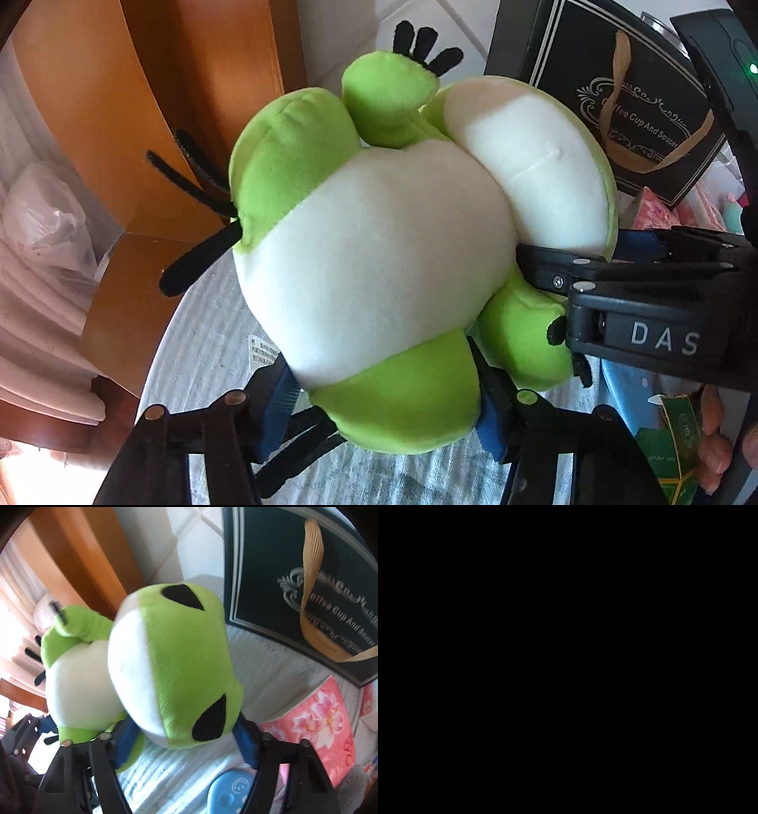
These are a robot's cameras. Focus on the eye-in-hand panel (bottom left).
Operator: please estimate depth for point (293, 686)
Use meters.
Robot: 0.132 m
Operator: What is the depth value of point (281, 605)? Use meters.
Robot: 0.096 m
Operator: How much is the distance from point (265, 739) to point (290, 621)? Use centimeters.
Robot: 10.3 cm
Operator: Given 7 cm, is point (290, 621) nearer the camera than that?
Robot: No
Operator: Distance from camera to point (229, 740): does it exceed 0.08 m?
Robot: Yes
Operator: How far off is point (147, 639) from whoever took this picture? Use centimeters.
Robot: 6.2 cm
